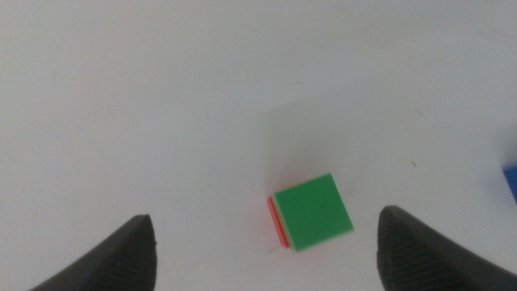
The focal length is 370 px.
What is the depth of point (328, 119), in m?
0.413
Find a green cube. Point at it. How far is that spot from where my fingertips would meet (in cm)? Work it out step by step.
Where the fingertips would meet: pixel (270, 240), depth ~ 11.9 cm
Green cube: pixel (312, 212), depth ~ 27.3 cm
Ahead = object depth - fingertip depth = 27.3 - 11.9 = 15.4 cm
Right of the fingertips ~ 3.6 cm
Down from the fingertips ~ 1.9 cm
Straight-line distance = sqrt(ahead**2 + right**2 + down**2) = sqrt(15.4**2 + 3.6**2 + 1.9**2) = 15.9 cm
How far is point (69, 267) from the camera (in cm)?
8.6
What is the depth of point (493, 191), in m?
0.393
